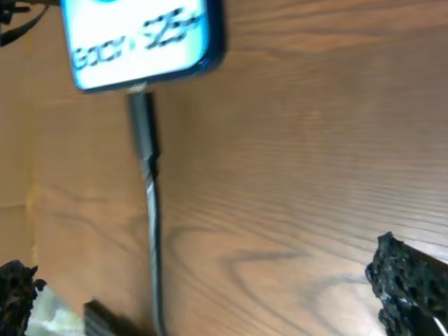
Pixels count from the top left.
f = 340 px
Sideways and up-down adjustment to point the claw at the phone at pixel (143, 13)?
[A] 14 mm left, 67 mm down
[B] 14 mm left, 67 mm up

B

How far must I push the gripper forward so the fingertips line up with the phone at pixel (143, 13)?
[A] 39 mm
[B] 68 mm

A

